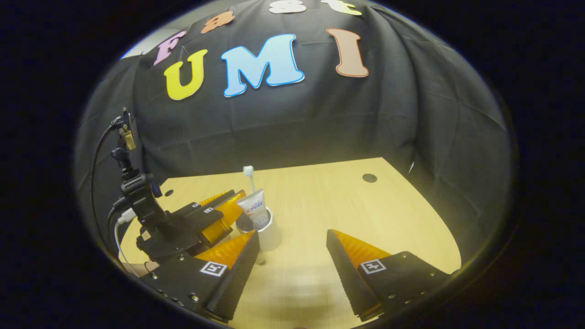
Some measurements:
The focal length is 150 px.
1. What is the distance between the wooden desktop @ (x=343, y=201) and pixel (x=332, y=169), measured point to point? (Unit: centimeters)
19.1 centimeters
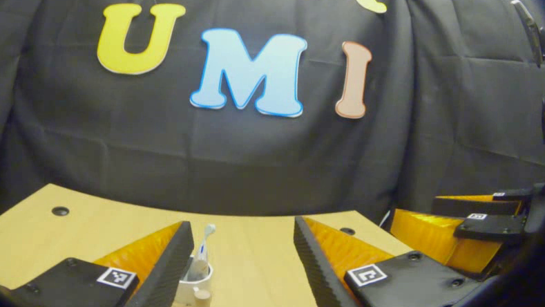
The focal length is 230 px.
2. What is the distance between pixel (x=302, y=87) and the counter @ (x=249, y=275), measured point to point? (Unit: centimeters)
71.7 centimeters
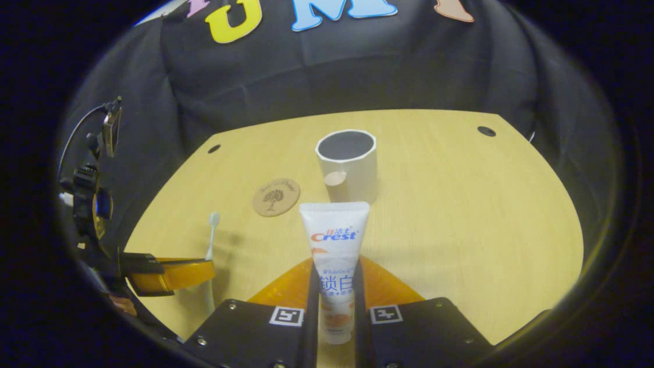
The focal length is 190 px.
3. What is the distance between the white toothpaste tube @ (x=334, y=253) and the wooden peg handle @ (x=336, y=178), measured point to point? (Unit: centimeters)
8.6 centimeters
